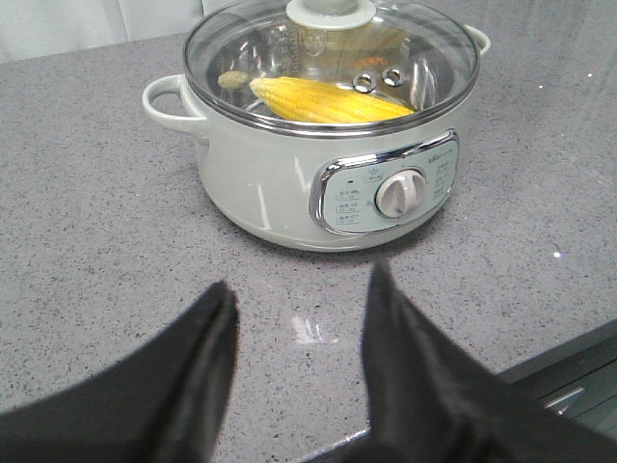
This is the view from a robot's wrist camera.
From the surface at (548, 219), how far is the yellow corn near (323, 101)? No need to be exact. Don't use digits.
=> Twenty-three centimetres
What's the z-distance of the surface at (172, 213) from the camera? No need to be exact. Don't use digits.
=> Forty-five centimetres
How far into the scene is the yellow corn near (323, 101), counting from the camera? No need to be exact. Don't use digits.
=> Forty-two centimetres
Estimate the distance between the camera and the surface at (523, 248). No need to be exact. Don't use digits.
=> Forty-one centimetres
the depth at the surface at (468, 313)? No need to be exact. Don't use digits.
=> Thirty-six centimetres
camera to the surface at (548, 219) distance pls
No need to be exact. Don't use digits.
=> Forty-four centimetres
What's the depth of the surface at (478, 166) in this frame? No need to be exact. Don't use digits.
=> Forty-nine centimetres
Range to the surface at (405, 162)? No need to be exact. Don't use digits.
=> Thirty-two centimetres
